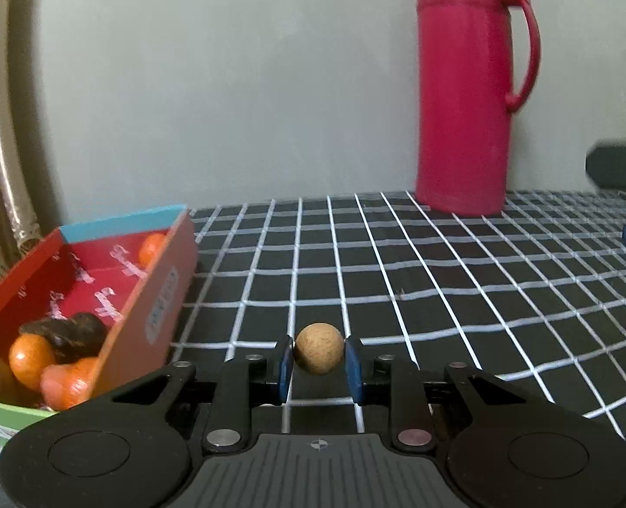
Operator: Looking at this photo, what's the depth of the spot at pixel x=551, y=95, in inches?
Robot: 15.8 inches.
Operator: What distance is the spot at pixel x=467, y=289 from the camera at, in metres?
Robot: 0.245 metres.
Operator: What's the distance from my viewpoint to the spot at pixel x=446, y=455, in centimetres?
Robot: 5.3 centimetres.
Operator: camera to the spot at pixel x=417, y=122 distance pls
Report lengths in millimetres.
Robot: 441 millimetres.
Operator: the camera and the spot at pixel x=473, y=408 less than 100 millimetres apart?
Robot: Yes.
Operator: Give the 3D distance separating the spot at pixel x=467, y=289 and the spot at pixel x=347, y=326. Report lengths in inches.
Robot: 4.3 inches.
